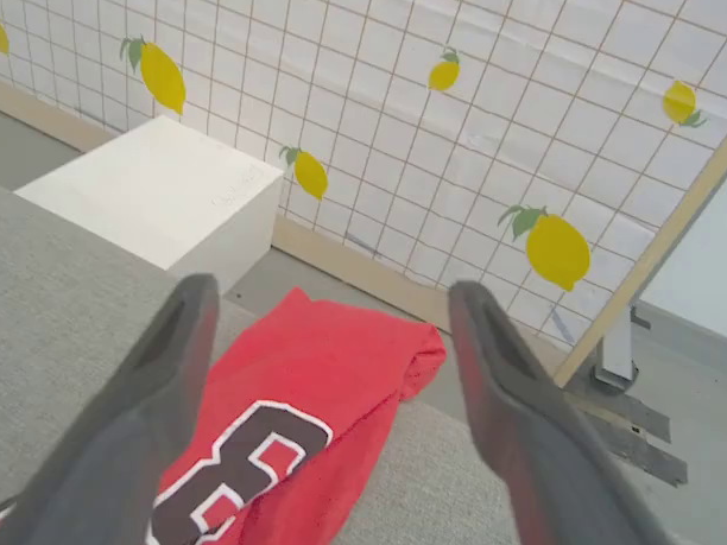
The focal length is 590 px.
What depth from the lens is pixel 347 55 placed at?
62.2 centimetres

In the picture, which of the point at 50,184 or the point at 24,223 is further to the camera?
the point at 50,184

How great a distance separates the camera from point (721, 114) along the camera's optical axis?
525mm

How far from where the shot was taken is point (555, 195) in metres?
0.621

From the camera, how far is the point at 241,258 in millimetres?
736

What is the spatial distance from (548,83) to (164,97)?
1.590 ft

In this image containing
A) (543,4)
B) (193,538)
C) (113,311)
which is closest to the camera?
(193,538)

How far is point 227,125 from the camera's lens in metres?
0.734

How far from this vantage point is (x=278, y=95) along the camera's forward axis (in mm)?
682

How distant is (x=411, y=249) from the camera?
2.389 feet

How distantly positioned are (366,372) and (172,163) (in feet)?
1.752

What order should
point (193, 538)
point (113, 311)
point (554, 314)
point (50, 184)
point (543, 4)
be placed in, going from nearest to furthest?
point (193, 538) < point (113, 311) < point (543, 4) < point (50, 184) < point (554, 314)

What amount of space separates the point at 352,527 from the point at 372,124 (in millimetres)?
506

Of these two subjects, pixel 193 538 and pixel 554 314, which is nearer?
pixel 193 538

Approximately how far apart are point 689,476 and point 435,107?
0.514 metres

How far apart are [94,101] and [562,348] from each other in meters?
0.716

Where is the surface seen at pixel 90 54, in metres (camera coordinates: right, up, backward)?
(-0.378, 0.302, -0.756)

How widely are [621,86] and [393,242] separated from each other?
12.03 inches

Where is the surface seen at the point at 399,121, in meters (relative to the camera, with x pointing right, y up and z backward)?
(0.039, 0.167, -0.642)

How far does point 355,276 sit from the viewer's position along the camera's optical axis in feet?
2.573

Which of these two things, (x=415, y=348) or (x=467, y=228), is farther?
(x=467, y=228)

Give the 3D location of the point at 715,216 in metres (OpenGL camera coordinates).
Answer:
(0.424, 0.068, -0.738)

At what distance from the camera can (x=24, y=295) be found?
10.07 inches
